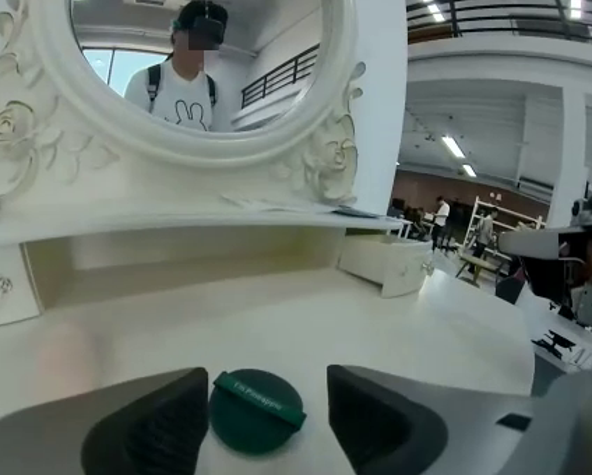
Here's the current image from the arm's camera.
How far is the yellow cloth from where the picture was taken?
I can't spot any yellow cloth.

Find the green lid. Give the pixel, then the depth in cm.
(256,411), 8.7 cm

